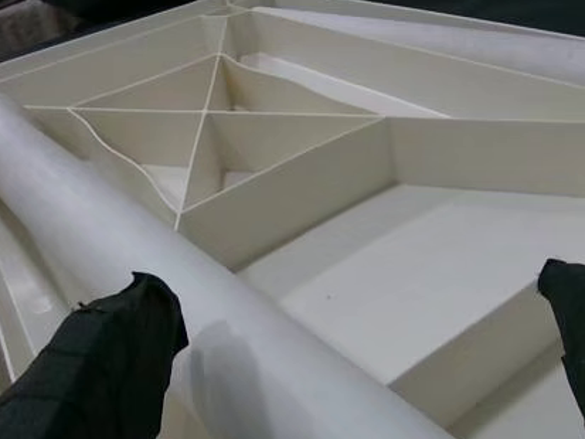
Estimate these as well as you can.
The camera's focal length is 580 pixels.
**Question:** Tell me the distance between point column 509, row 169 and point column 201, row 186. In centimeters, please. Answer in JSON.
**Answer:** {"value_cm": 12.9}

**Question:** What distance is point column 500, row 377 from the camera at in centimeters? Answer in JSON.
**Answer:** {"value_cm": 14.2}

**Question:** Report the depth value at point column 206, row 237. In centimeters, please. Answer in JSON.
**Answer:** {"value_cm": 21.6}

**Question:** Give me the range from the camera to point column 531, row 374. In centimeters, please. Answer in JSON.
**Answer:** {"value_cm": 14.3}

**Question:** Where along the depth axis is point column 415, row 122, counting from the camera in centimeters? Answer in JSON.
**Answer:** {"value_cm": 23.9}

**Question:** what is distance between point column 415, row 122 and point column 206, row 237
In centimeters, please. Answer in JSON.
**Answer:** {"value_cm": 9.9}

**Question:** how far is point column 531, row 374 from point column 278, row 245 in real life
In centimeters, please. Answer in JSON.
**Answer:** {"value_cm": 11.3}

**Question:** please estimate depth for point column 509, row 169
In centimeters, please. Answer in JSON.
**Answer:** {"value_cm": 22.4}

